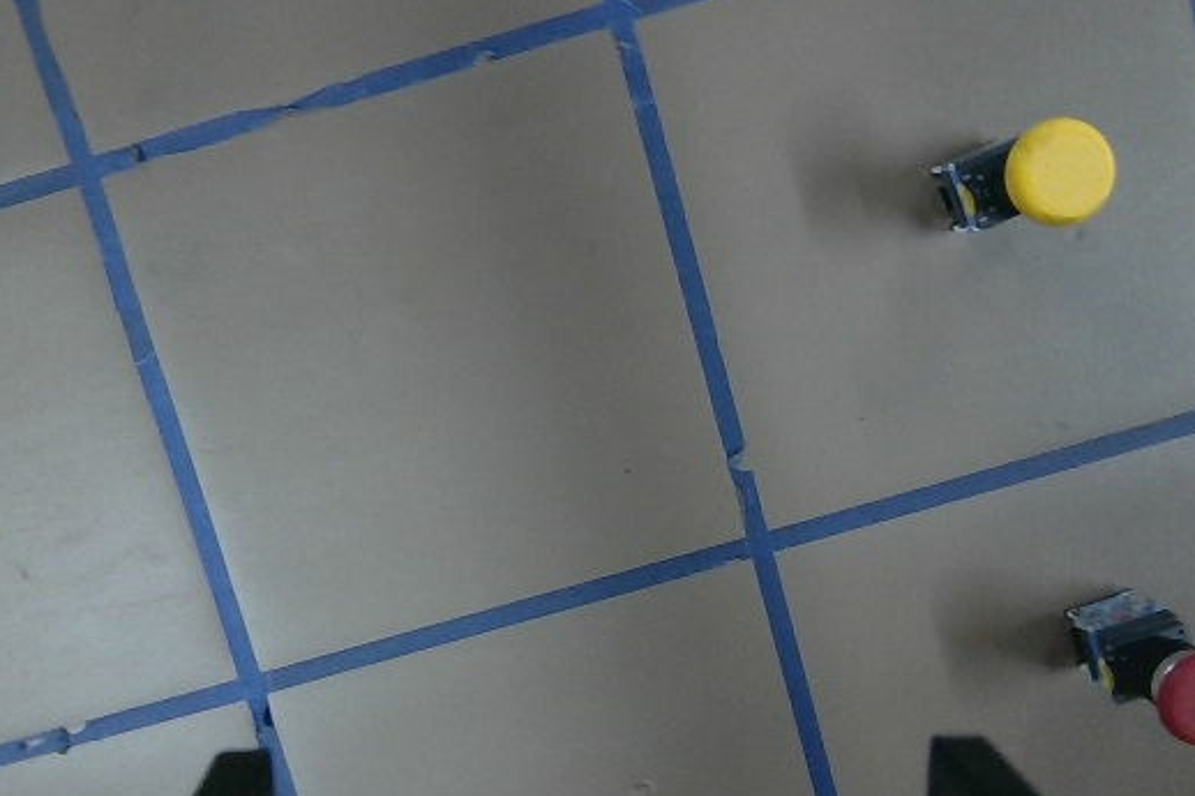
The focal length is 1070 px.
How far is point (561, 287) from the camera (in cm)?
46.6
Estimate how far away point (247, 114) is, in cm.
45.7
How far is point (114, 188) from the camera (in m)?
0.461
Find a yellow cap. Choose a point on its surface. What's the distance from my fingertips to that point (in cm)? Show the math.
Where the fingertips would meet: at (593, 767), depth ≈ 16.0 cm
Yellow cap: at (1060, 162), depth ≈ 38.3 cm
Ahead = object depth - fingertip depth = 38.3 - 16.0 = 22.3 cm
Right of the fingertips ≈ 18.3 cm
Down from the fingertips ≈ -13.6 cm
Total distance = √(ahead² + right² + down²) = √(22.3² + 18.3² + (-13.6)²) = 31.9 cm
